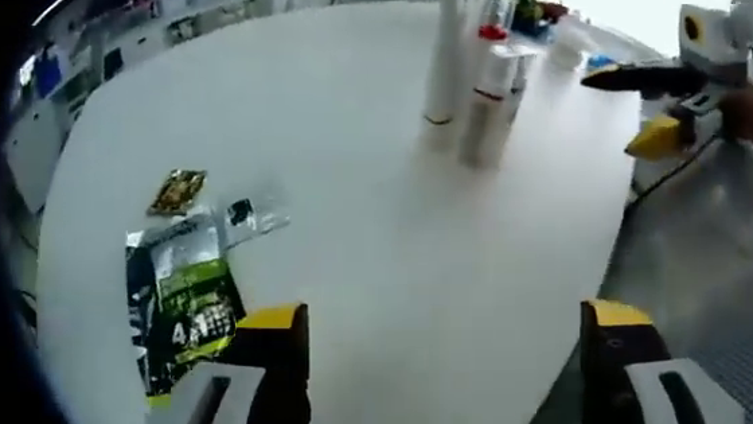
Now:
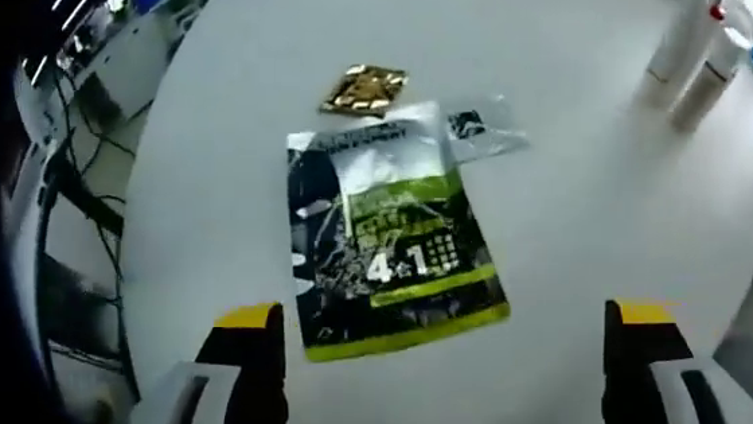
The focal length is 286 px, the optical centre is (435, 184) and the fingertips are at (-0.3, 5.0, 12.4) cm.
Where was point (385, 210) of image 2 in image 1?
[180, 290]
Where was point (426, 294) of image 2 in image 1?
[209, 351]
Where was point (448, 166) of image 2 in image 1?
[222, 250]
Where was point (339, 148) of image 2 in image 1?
[155, 244]
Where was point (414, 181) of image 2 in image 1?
[198, 265]
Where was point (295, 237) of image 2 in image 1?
[132, 315]
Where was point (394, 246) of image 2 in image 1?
[187, 317]
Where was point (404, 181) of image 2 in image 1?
[191, 266]
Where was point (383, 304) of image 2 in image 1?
[183, 361]
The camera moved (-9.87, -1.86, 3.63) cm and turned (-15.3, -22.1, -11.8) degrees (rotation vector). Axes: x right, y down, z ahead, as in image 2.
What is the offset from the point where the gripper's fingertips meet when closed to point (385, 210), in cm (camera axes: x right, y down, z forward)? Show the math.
Match in image 1: (180, 290)
Lens distortion: too large to triangulate
Depth ≈ 17.3 cm
Right of the camera = (x − centre x) × depth / focal length = (385 − 435) × 17.3 / 286 = -3.0 cm
Down from the camera = (y − centre y) × depth / focal length = (210 − 184) × 17.3 / 286 = 1.6 cm
Offset = (right, down, depth) − fingertips = (-3.0, 1.6, 17.3) − (-0.3, 5.0, 12.4) = (-2.7, -3.4, 4.9) cm
Between the fingers? no
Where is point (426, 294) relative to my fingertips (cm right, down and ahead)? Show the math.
Match in image 1: (209, 351)
Lens distortion: too large to triangulate
Depth ≈ 14.9 cm
Right of the camera ≈ -0.5 cm
Down from the camera ≈ 6.0 cm
Offset = (right, down, depth) − fingertips = (-0.5, 6.0, 14.9) − (-0.3, 5.0, 12.4) = (-0.2, 1.0, 2.5) cm
Between the fingers? no
